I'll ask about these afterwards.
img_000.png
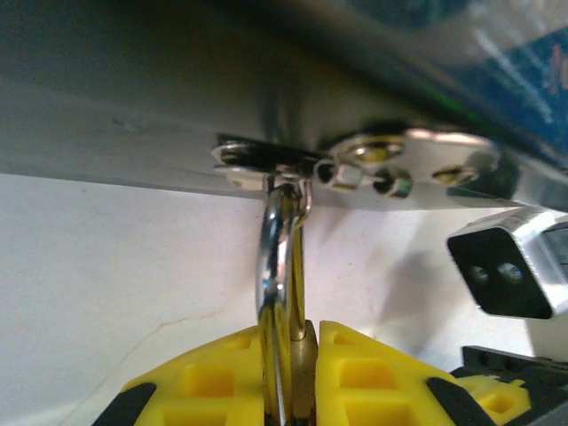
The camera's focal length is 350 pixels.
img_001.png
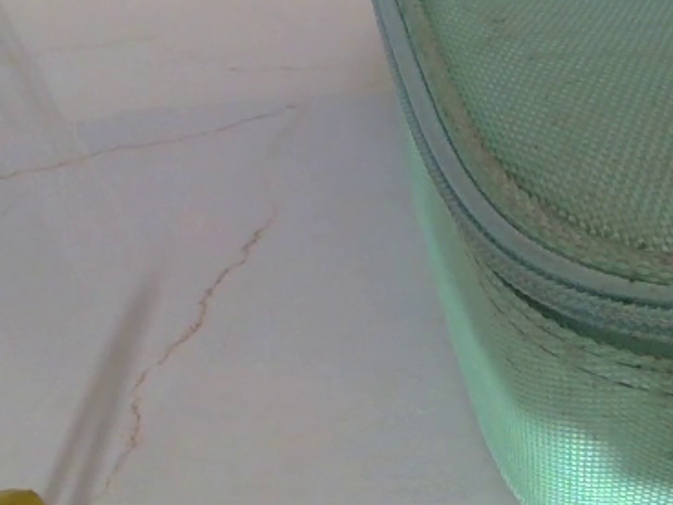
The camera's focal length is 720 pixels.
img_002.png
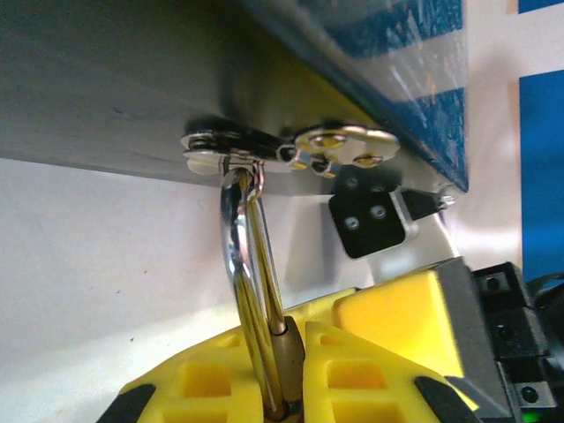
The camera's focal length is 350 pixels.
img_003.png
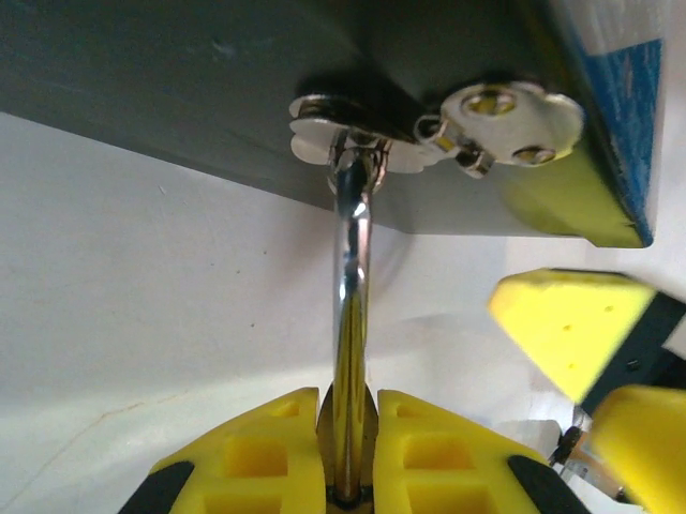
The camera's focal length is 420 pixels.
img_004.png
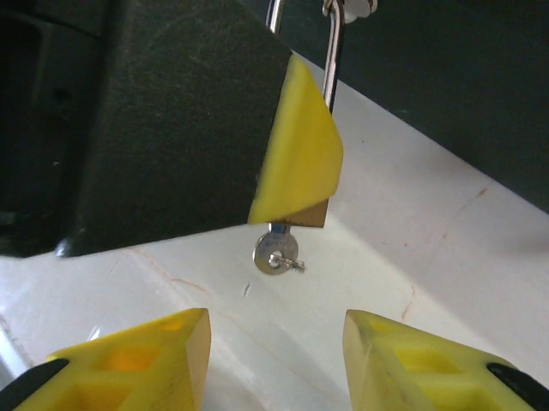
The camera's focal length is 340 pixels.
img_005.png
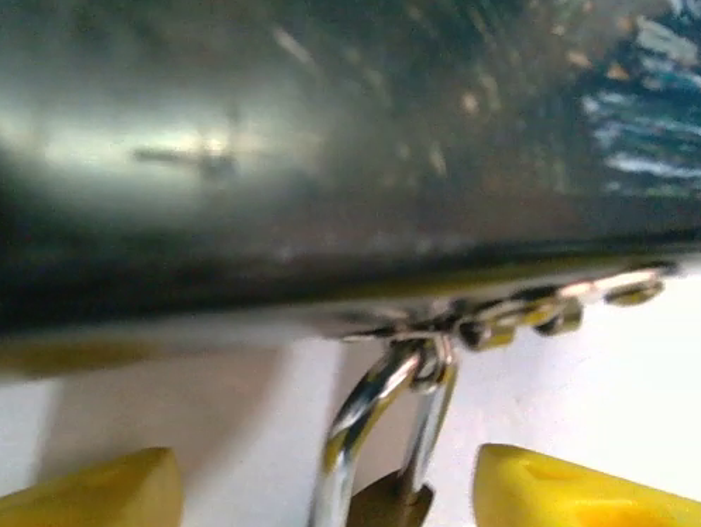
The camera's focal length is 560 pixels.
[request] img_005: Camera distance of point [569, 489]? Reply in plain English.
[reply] Point [569, 489] has a depth from the camera of 2.9 inches.
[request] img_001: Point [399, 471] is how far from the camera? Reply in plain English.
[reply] The range from the camera to point [399, 471] is 6.9 inches.
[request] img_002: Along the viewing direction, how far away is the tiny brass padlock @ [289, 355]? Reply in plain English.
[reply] Along the camera's viewing axis, the tiny brass padlock @ [289, 355] is 3.0 inches out.
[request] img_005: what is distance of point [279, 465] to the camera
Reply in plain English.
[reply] Seen from the camera, point [279, 465] lies at a depth of 4.3 inches.
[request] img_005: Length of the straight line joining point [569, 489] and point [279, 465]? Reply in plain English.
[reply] The 3D distance between point [569, 489] and point [279, 465] comes to 2.2 inches.
